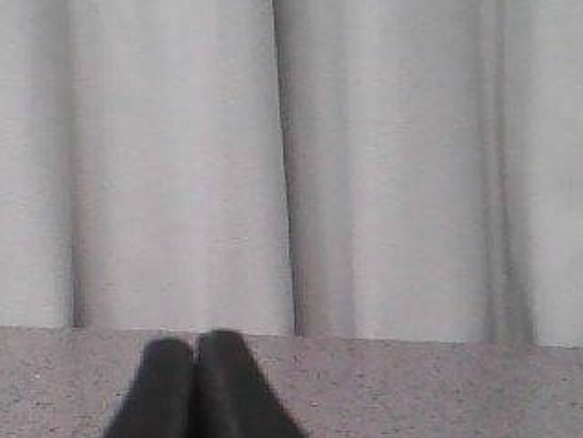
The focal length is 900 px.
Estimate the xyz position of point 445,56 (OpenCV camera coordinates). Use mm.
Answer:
(106, -113, 632)

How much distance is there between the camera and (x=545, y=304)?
668 mm

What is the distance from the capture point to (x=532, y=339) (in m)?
0.68

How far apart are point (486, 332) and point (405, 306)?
0.201ft

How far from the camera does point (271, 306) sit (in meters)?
0.67

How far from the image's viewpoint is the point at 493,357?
63.4 centimetres

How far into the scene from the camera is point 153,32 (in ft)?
2.12

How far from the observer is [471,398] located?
57.1 centimetres

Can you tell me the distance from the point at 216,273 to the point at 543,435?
0.808ft

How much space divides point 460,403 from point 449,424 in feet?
0.09

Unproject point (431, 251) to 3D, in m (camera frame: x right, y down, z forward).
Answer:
(0.098, 0.022, 0.656)

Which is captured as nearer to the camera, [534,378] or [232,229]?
[534,378]

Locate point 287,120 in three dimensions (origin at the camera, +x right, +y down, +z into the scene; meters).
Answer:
(-0.003, -0.071, 0.653)

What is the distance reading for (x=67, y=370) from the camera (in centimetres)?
59.4

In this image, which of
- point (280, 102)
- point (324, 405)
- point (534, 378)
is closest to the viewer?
point (324, 405)

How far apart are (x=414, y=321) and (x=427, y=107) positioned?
0.15 m

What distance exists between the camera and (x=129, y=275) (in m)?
0.69

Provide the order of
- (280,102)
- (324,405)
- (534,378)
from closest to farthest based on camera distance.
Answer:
(324,405) < (534,378) < (280,102)

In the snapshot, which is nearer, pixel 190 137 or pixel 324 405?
pixel 324 405

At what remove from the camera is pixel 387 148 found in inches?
25.17

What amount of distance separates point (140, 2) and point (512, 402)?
0.37 m

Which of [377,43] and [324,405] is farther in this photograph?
[377,43]

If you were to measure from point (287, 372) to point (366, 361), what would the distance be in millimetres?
57
